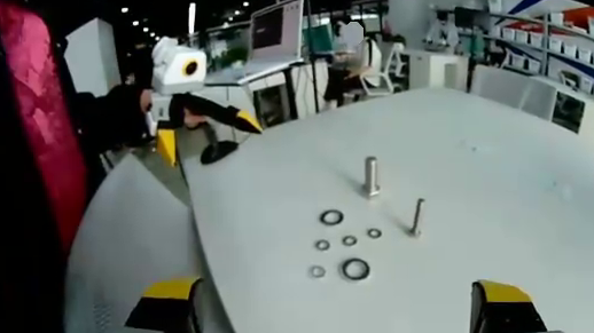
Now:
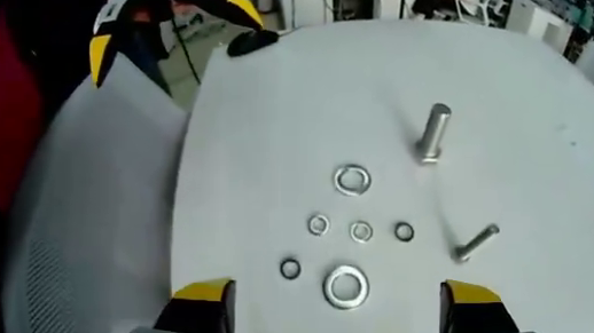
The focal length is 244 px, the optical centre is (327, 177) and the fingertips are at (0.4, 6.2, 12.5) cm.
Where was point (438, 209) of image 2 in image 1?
[390, 216]
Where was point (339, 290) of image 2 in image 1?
[352, 272]
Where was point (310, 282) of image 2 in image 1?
[332, 274]
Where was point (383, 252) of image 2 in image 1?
[368, 246]
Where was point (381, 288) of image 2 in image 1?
[377, 264]
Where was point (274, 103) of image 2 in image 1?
[258, 190]
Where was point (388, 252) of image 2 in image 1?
[370, 245]
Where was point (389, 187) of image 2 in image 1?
[355, 214]
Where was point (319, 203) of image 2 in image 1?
[317, 236]
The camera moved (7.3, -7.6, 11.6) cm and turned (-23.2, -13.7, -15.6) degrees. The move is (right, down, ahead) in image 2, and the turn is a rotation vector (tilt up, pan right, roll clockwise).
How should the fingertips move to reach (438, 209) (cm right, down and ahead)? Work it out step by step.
Same point in image 1: (390, 216)
Lens distortion: small
Without the rotation = (390, 216) rotated by (23.2, 13.7, 15.6) degrees = (458, 141)
Parallax in y = 141 - 209 = -68 px
Pixels from centre = 141 - 177 = -36 px
Depth = (focal length · move down - pixels from centre · move ahead) / parallax = (244 · (-7.6) - (-36) · 11.6) / (-68) = (-1854.4 - (-417.6)) / (-68) = -1436.8 / (-68) = 21.1 cm
Right of the camera ≈ 10.4 cm
Down from the camera ≈ 3.0 cm
Offset = (right, down, depth) - fingertips = (10.4, 3.0, 21.1) - (0.4, 6.2, 12.5) = (10.0, -3.2, 8.6) cm
Between the fingers? no
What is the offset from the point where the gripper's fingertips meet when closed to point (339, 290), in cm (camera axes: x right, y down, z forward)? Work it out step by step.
Same point in image 1: (352, 272)
Lens distortion: small
Without the rotation = (352, 272) rotated by (23.2, 13.7, 15.6) degrees = (396, 182)
Parallax in y = 182 - 290 = -108 px
Pixels from centre = 182 - 177 = 5 px
Depth = (focal length · move down - pixels from centre · move ahead) / parallax = (244 · (-7.6) - 5 · 11.6) / (-108) = (-1854.4 - 58) / (-108) = -1912.4 / (-108) = 17.7 cm
Right of the camera ≈ 0.9 cm
Down from the camera ≈ 8.9 cm
Offset = (right, down, depth) - fingertips = (0.9, 8.9, 17.7) - (0.4, 6.2, 12.5) = (0.5, 2.7, 5.2) cm
Between the fingers? no
